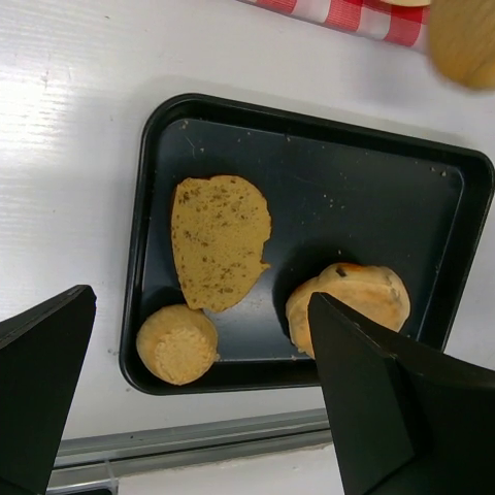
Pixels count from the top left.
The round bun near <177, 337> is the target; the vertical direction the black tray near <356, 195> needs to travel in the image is down.
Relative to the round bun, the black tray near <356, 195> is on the right in the image.
